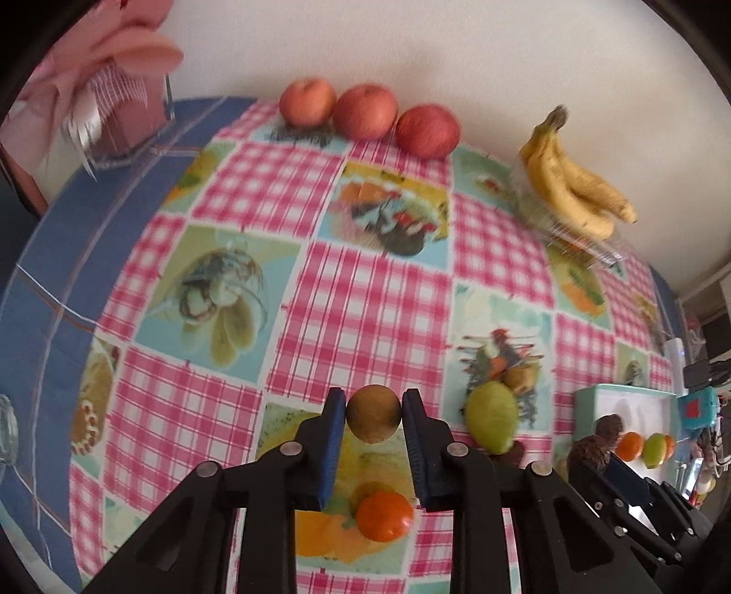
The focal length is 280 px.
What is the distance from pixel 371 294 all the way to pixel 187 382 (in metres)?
0.15

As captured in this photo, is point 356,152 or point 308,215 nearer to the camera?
point 308,215

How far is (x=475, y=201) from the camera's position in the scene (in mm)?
287

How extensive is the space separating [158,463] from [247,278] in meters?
0.16

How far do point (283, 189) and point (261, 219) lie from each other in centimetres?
4.1

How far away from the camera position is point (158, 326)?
0.564 feet

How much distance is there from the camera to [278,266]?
20.8 cm

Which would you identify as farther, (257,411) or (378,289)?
(378,289)

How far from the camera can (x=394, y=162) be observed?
28.3 cm

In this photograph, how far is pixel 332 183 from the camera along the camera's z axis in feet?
0.81

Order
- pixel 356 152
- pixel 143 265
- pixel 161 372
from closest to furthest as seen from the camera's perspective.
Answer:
pixel 161 372 < pixel 143 265 < pixel 356 152

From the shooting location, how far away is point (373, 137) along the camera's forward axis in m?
0.28

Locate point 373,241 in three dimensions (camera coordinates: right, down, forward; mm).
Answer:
(3, -68, 231)

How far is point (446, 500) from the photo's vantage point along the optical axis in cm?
6.2

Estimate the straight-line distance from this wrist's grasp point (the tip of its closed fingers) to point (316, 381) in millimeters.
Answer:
66

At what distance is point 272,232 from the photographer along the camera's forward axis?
0.22m

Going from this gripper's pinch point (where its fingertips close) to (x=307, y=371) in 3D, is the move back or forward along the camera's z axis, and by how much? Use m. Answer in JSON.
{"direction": "forward", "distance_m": 0.056}

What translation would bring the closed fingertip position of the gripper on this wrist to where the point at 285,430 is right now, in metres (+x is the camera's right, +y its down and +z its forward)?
(-0.055, 0.037, 0.038)

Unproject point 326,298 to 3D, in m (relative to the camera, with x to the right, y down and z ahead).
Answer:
(-0.032, -0.017, 0.207)

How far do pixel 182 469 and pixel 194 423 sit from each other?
3.6 cm

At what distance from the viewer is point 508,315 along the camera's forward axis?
23.3cm

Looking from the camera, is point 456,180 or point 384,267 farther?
point 456,180

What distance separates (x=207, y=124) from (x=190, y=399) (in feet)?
1.16

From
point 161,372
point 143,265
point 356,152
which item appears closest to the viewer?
point 161,372

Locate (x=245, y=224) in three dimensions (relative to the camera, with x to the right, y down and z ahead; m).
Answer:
(-0.108, -0.084, 0.215)

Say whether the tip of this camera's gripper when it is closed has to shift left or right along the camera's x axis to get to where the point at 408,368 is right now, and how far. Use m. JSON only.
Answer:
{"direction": "right", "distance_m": 0.028}

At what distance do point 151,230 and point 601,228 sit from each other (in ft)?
1.62
